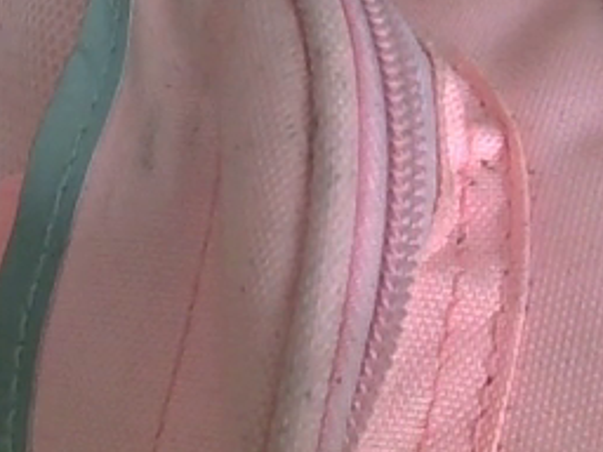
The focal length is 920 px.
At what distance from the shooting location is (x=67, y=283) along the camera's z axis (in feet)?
0.44

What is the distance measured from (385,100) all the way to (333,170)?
12 millimetres

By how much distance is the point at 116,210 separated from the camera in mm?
130

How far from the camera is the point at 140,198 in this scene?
0.13 metres

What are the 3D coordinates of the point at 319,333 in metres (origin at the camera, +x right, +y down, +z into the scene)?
(0.002, 0.010, 0.090)

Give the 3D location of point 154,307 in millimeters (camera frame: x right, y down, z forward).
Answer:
(-20, 11, 124)

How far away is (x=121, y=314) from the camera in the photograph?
0.13m

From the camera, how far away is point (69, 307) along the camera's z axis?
0.434 ft

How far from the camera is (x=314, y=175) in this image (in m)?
0.10

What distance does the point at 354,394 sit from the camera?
91 mm

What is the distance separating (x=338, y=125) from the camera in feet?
0.32
